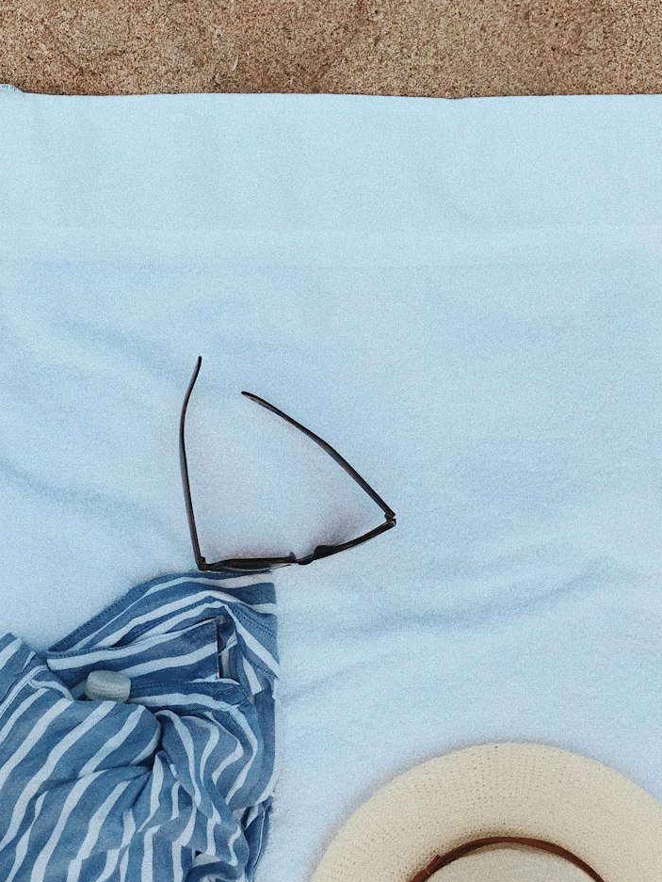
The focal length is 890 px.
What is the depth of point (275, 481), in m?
0.681
